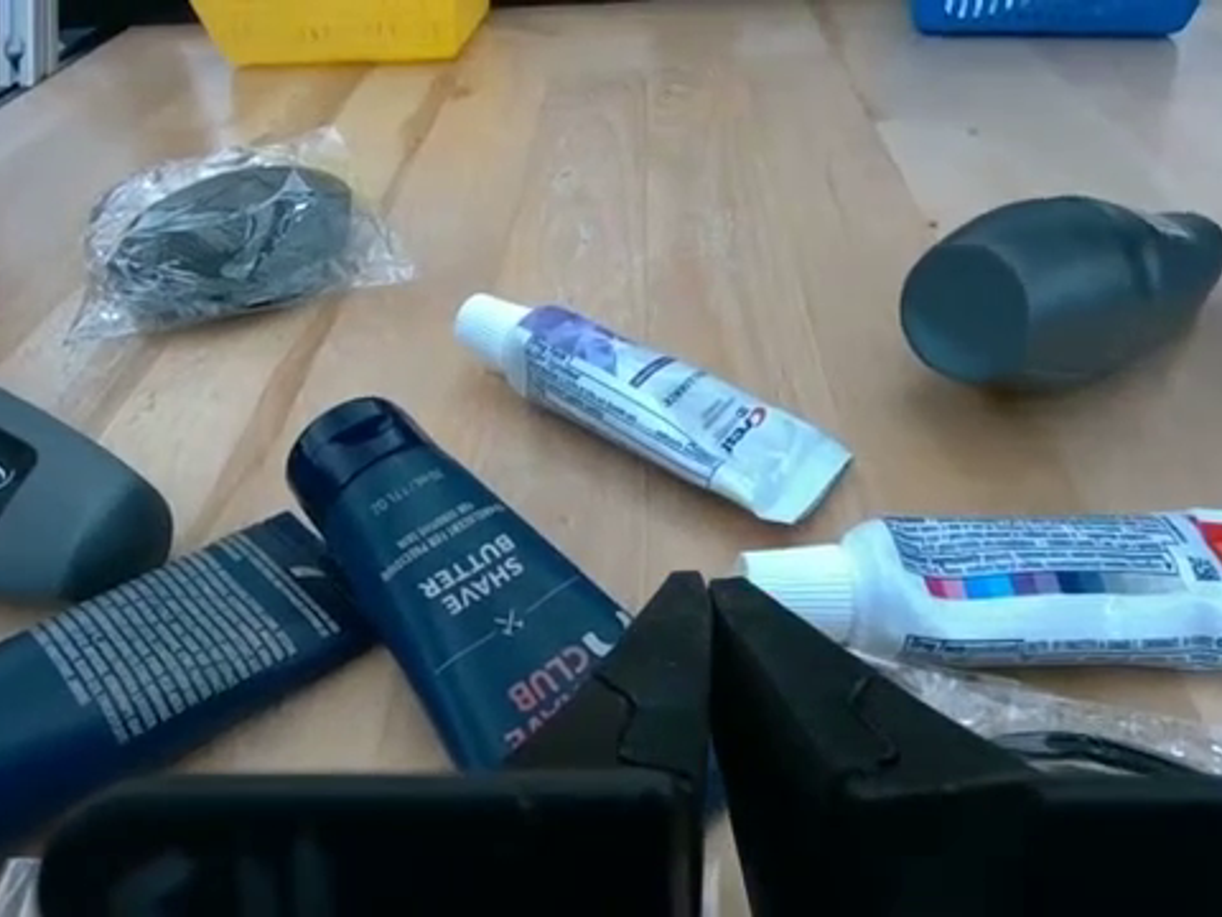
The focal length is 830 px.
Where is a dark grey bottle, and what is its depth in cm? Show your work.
Position in the image: (1055, 291)
Opposite edges: (1065, 197), (1065, 388)
Apparent size = 388 - 197 = 191 px
Real size ~ 4.3 cm
Distance from the camera = focal length * real size / apparent size = 830 * 4.3 / 191 = 18.7 cm
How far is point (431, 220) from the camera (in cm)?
29.7
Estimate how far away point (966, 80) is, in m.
0.377
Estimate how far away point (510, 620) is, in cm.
14.2
